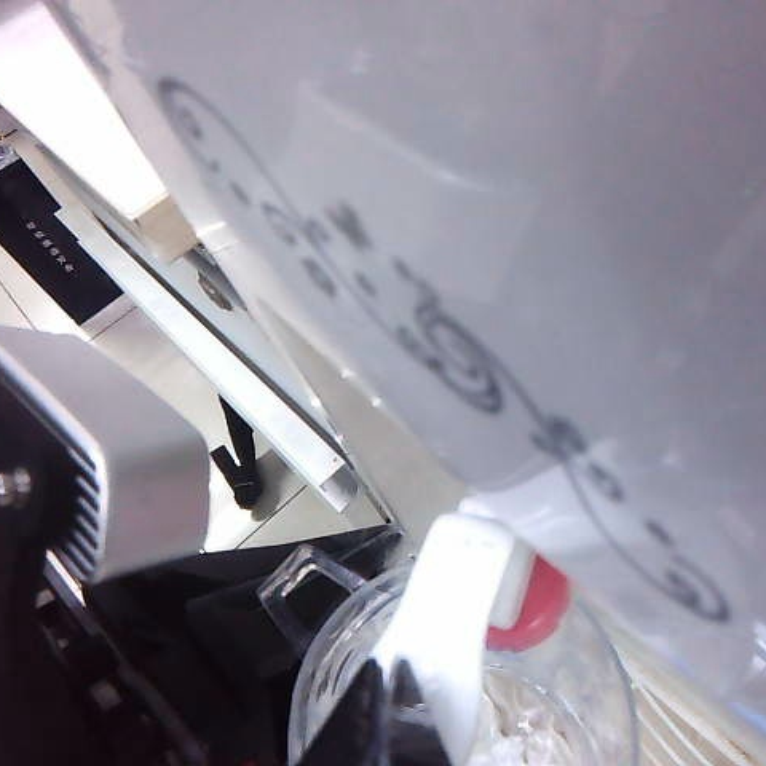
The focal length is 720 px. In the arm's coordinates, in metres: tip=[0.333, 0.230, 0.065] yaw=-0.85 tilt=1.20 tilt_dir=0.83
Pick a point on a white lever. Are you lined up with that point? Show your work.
White lever: at (447, 613)
Going straight down, the gripper lands at: (385, 668)
Gap right in the picture ≈ 0.008 m
Gap up in the picture ≈ 0.008 m
Picture right, in the arm's axes = (cos(yaw), sin(yaw)) = (cos(-0.85), sin(-0.85)) = (0.660, -0.751)
Picture up, in the arm's axes = (-sin(yaw), cos(yaw)) = (0.751, 0.660)
Move = gap right * picture right + gap up * picture up = 0.008 * (0.660, -0.751) + 0.008 * (0.751, 0.660) = (0.011, -0.001) m
New position = tip + move = (0.333, 0.230) + (0.011, -0.001) = (0.344, 0.229) m
Length of the move = sqrt(0.011^2 + (-0.001)^2) = 0.011 m
Lined up (within 0.02 m)? 0.011 < 0.02, so yes
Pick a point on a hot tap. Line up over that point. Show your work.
Hot tap: at (533, 604)
Going straight down, the gripper lands at: (385, 668)
Gap right in the picture ≈ 0.016 m
Gap up in the picture ≈ 0.018 m
Picture right, in the arm's axes = (cos(yaw), sin(yaw)) = (cos(-0.85), sin(-0.85)) = (0.660, -0.751)
Picture up, in the arm's axes = (-sin(yaw), cos(yaw)) = (0.751, 0.660)
Move = gap right * picture right + gap up * picture up = 0.016 * (0.660, -0.751) + 0.018 * (0.751, 0.660) = (0.024, 0.000) m
New position = tip + move = (0.333, 0.230) + (0.024, 0.000) = (0.357, 0.230) m
Length of the move = sqrt(0.024^2 + 0.000^2) = 0.024 m
Already lined up (within 0.02 m)? 0.024 >= 0.02, so no
